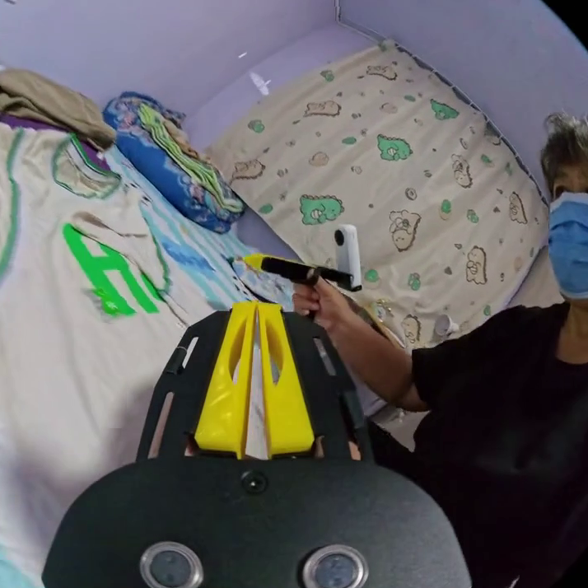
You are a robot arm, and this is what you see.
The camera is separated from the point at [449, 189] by 4.7 ft.
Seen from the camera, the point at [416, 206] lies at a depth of 4.8 ft.
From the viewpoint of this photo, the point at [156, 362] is 0.8 ft away.
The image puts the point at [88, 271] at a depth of 0.8 ft.
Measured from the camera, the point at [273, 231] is 5.0 ft away.
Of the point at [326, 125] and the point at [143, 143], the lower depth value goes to the point at [143, 143].
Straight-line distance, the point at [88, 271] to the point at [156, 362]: 0.6 ft.
